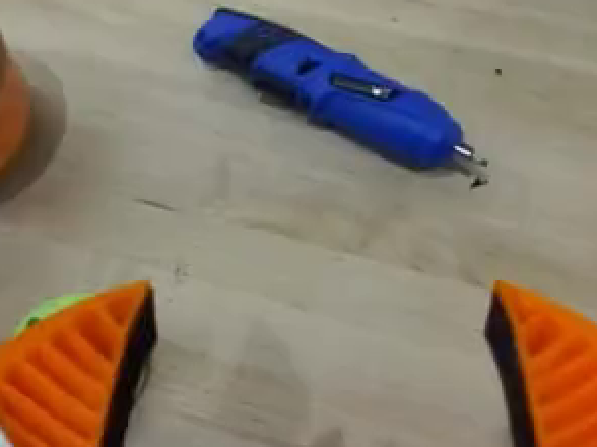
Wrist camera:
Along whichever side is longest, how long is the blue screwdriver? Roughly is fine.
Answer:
~219 mm
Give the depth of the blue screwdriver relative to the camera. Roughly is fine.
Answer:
~486 mm
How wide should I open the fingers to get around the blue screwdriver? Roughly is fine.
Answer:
~45 mm
